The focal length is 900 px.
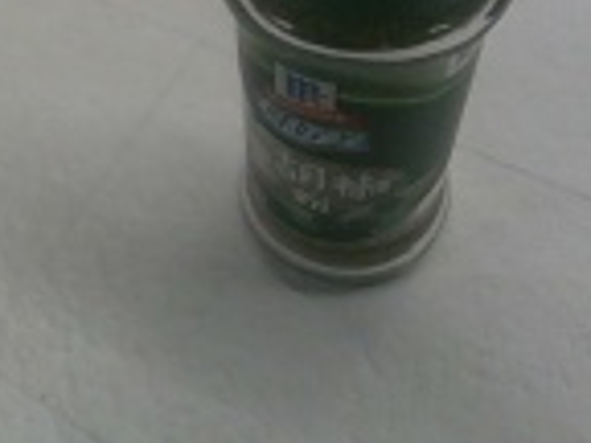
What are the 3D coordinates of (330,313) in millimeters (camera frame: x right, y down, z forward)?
(6, 18, 185)

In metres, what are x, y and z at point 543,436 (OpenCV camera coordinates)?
(0.043, 0.038, 0.176)

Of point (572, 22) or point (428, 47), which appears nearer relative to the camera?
point (428, 47)

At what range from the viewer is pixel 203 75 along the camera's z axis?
212 mm

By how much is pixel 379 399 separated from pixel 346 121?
65mm

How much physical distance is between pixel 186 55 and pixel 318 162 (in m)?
0.080

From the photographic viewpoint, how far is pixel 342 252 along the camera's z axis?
176 mm

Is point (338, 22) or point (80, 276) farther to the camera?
point (80, 276)

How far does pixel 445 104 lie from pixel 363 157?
1.5 cm

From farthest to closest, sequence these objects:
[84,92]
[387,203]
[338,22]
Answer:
1. [84,92]
2. [387,203]
3. [338,22]

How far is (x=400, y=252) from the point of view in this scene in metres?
0.182

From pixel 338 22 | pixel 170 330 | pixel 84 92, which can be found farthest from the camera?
pixel 84 92

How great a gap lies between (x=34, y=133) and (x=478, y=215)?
100 mm

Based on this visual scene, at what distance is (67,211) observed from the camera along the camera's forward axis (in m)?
0.195

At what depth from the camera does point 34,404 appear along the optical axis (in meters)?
0.176

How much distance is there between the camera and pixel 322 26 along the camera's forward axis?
4.63 inches

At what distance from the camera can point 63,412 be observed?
6.89 inches

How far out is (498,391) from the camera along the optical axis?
0.587 feet

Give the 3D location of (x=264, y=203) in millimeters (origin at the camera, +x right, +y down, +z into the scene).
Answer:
(-6, -4, 174)

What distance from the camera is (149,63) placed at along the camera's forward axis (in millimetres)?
214

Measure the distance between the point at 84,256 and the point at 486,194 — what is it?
0.282 ft

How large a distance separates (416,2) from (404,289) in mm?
86

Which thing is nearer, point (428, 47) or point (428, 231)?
point (428, 47)
